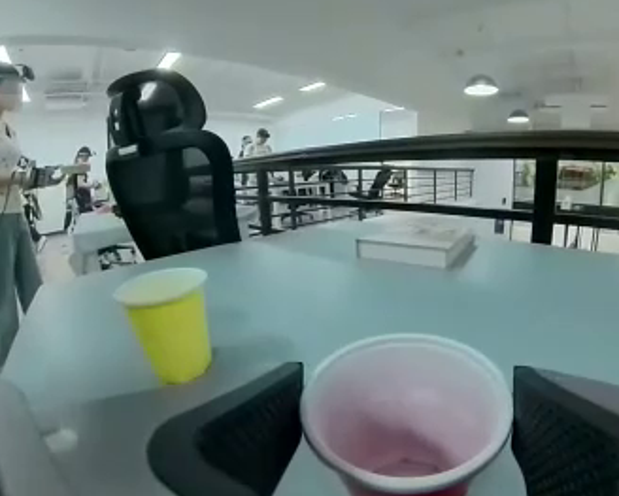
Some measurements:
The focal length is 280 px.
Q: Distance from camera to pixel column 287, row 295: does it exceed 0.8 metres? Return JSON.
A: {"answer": false}
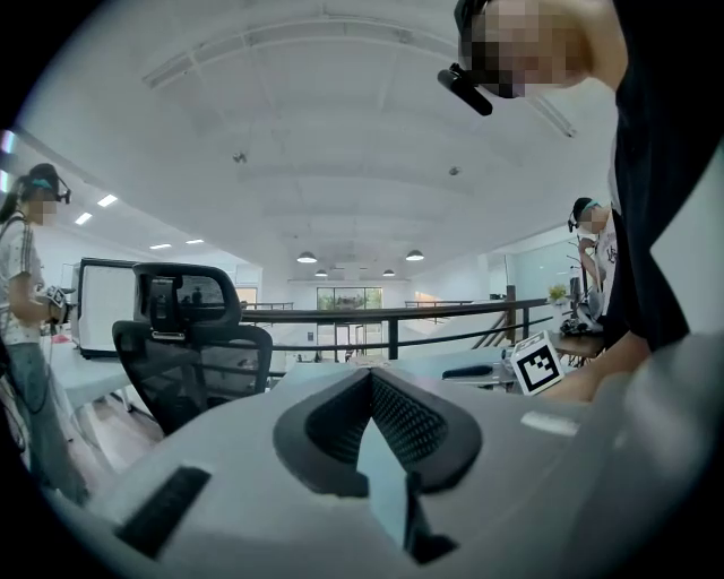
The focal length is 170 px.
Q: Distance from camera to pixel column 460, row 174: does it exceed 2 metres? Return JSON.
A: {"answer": true}
